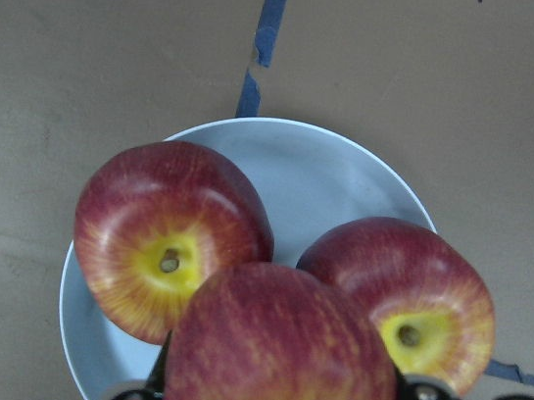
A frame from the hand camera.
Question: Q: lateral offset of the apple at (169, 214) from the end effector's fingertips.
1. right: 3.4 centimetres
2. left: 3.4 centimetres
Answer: 2.

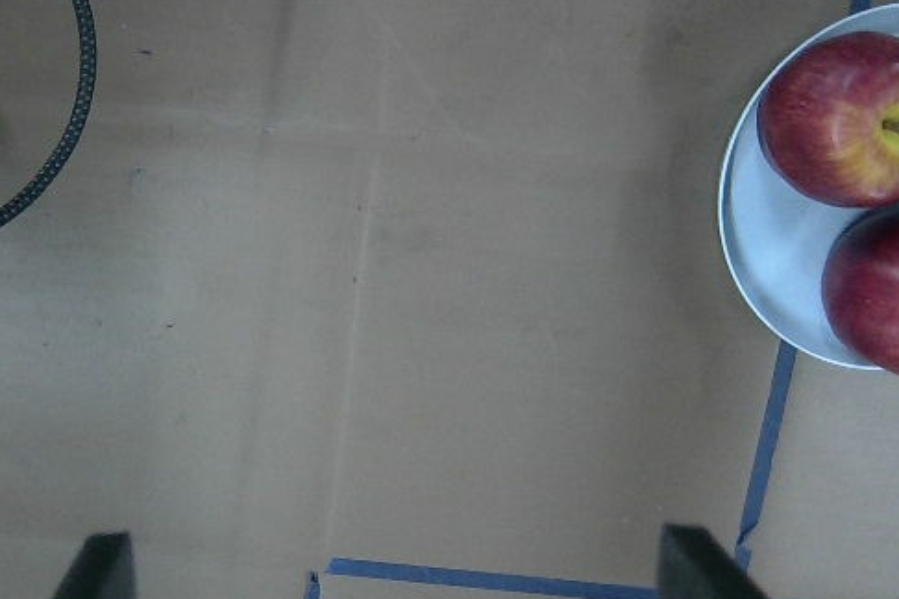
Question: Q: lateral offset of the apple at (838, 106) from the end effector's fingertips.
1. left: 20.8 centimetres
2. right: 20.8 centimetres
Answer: 2.

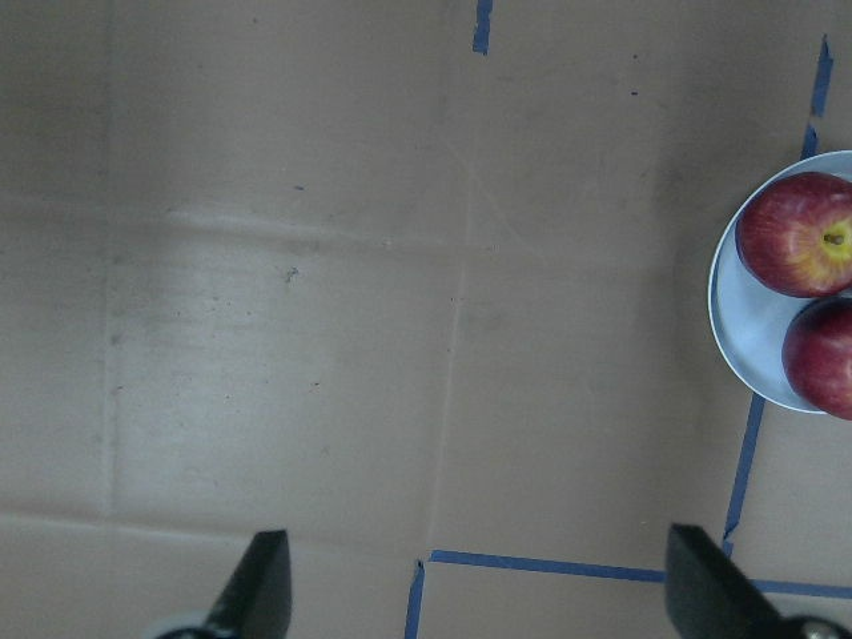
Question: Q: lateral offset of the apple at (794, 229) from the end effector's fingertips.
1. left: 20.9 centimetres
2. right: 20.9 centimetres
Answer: 2.

